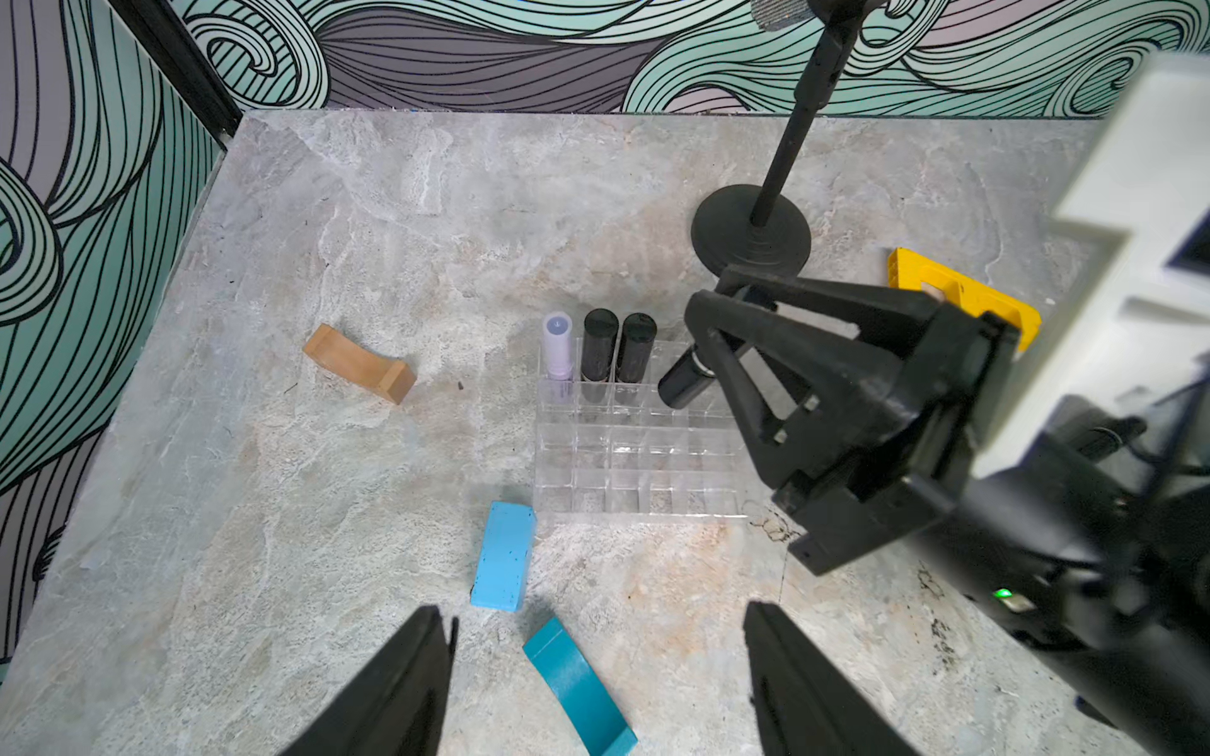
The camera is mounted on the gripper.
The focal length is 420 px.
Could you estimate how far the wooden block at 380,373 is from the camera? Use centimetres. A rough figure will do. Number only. 32
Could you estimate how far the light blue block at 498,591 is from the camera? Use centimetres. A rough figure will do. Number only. 25
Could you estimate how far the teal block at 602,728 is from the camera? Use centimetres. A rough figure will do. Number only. 24
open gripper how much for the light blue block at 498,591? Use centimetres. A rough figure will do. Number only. 3
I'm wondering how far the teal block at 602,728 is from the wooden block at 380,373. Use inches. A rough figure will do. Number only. 10
